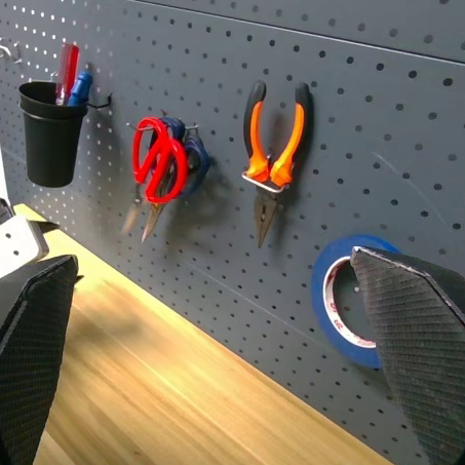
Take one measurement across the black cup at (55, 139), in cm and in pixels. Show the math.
True span ≈ 13.3 cm
Endpoints: (52, 82), (59, 185)
Span in pixels = √((59 - 52)² + (185 - 82)²) = 103 px
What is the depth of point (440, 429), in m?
0.071
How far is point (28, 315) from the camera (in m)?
0.073
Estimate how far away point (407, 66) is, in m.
0.299
